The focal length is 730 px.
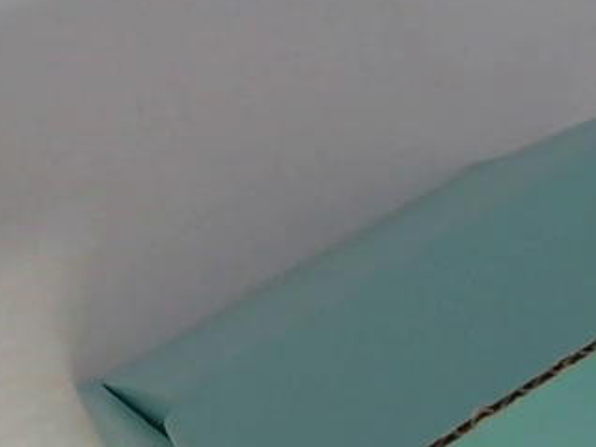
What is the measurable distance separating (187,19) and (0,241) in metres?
0.082

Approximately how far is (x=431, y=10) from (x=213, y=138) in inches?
3.47

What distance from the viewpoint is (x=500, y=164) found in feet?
0.796

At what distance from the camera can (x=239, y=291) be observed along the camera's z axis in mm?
211

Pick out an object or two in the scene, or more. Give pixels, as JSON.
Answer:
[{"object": "paper box", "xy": [468, 326]}]

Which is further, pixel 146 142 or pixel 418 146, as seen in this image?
pixel 418 146

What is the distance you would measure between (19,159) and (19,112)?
0.012m

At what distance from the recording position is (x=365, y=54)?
235 mm

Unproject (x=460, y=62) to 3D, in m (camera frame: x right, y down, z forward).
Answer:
(0.053, -0.052, 0.250)

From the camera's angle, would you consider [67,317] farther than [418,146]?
No

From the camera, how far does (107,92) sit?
20.0cm

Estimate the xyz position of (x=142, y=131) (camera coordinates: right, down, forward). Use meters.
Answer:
(-0.044, -0.026, 0.203)

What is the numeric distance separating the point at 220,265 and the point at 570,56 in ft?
0.490

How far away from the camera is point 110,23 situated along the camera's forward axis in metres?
0.202

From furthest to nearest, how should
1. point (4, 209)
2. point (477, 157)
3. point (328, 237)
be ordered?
point (477, 157) > point (328, 237) > point (4, 209)

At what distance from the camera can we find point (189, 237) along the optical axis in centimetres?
20.6

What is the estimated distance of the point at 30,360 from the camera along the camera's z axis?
18.5 centimetres

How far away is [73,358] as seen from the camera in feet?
0.621
